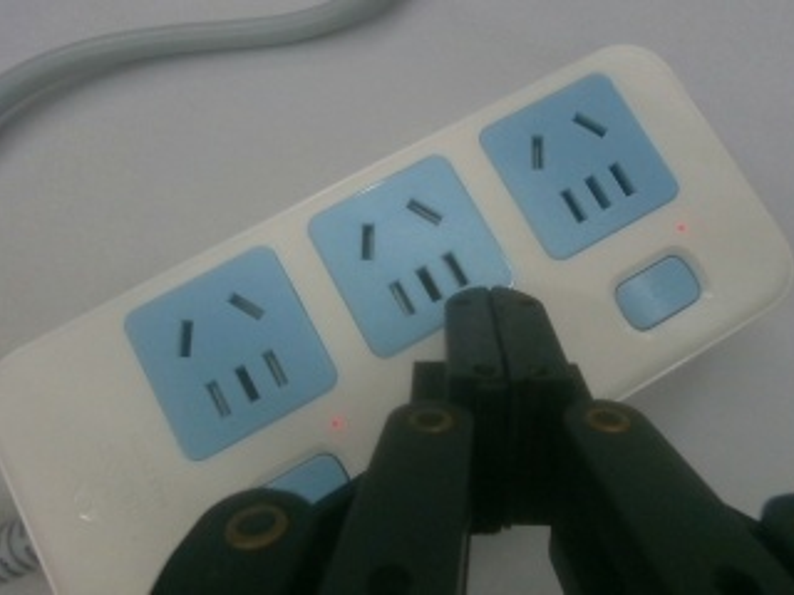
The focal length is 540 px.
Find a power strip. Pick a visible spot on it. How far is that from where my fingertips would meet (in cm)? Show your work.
Where the fingertips would meet: at (483, 328), depth ~ 11.2 cm
Power strip: at (574, 197), depth ~ 11.8 cm
Forward = object depth - fingertip depth = 11.8 - 11.2 = 0.6 cm
Right of the fingertips ~ 2.0 cm
Down from the fingertips ~ -2.8 cm
Distance = sqrt(forward**2 + right**2 + down**2) = sqrt(0.6**2 + 2.0**2 + (-2.8)**2) = 3.5 cm
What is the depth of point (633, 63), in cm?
12.6
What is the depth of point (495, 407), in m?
0.08
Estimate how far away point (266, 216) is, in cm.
14.7
